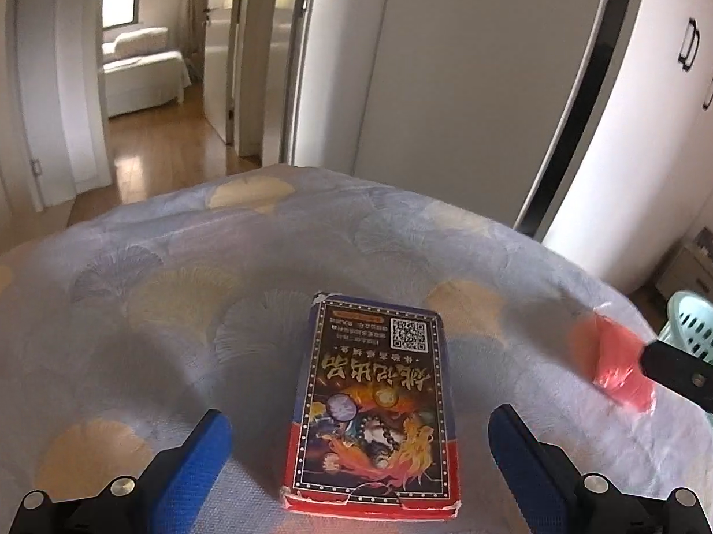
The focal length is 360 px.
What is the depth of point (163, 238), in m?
0.173
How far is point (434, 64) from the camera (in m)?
0.566
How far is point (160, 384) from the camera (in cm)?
12.6
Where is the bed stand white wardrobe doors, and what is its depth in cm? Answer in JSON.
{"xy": [477, 79], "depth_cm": 49.5}
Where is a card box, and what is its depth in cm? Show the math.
Position in the image: (376, 414)
Edge pixels: (296, 400), (453, 424)
Apparent size = sqrt((453 - 296)^2 + (424 - 400)^2) = 159 px
Physical size ≈ 5.5 cm
Depth = focal length * physical size / apparent size = 360 * 5.5 / 159 = 12.5 cm
